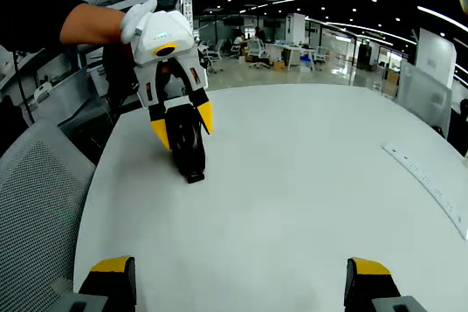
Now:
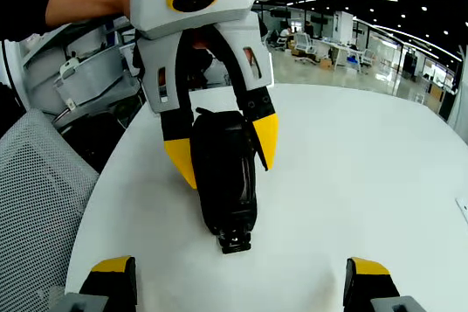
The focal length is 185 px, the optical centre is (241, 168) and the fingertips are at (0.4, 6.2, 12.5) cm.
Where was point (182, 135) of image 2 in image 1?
[161, 118]
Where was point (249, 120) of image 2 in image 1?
[195, 106]
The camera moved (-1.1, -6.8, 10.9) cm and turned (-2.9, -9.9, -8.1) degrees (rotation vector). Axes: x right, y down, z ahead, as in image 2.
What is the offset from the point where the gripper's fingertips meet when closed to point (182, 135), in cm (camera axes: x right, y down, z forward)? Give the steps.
Same point in image 1: (161, 118)
Lens distortion: too large to triangulate
Depth by eye ~ 13.1 cm
Right of the camera = (x - centre x) * depth / focal length = (182 - 241) * 13.1 / 185 = -4.2 cm
Down from the camera = (y - centre y) * depth / focal length = (135 - 168) * 13.1 / 185 = -2.3 cm
From the fingertips = (right, down, depth) - fingertips = (-4.2, -2.3, 13.1) - (0.4, 6.2, 12.5) = (-4.6, -8.5, 0.6) cm
Is that point where the fingertips would close? no
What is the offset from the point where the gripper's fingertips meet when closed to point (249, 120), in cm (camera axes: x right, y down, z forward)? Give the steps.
Same point in image 1: (195, 106)
Lens distortion: too large to triangulate
Depth by eye ~ 13.4 cm
Right of the camera = (x - centre x) * depth / focal length = (249 - 241) * 13.4 / 185 = 0.6 cm
Down from the camera = (y - centre y) * depth / focal length = (120 - 168) * 13.4 / 185 = -3.5 cm
From the fingertips = (right, down, depth) - fingertips = (0.6, -3.5, 13.4) - (0.4, 6.2, 12.5) = (0.2, -9.7, 0.9) cm
Is that point where the fingertips would close? no
